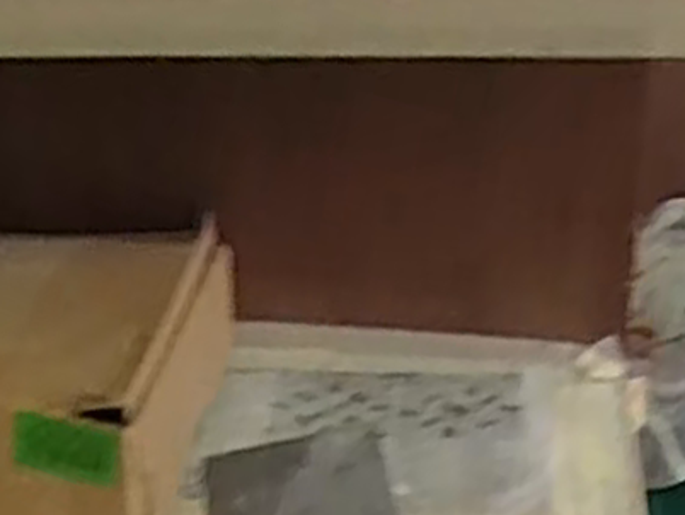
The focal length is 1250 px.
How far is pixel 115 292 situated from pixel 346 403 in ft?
0.516

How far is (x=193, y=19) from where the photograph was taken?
18.50 inches

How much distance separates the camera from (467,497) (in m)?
0.628

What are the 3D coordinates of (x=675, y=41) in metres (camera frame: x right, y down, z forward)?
(0.120, -0.077, 0.454)

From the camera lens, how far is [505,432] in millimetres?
677

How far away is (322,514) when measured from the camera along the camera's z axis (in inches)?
24.50

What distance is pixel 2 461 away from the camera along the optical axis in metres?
0.566

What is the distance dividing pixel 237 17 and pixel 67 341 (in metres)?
0.202

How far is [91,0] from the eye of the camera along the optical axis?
47.3 centimetres

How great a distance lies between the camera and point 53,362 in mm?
577

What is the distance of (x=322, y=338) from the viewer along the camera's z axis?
0.752 metres

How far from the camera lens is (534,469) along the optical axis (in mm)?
647

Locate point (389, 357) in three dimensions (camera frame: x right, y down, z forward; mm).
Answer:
(28, 59, 740)

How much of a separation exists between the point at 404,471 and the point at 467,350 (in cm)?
11.8

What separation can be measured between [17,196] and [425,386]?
0.843 feet

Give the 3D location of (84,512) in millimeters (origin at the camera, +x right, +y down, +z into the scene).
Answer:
(-120, 118, 574)
